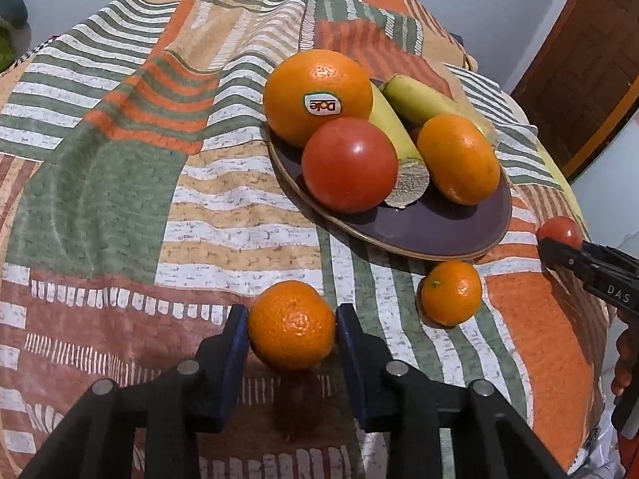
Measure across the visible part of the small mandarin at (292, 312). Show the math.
Physical span ≈ 3.6 cm
Edges: (292, 280), (292, 371)
Apparent span = 371 − 280 = 91 px
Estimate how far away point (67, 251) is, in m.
0.122
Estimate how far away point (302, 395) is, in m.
0.111
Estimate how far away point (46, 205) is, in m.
0.121
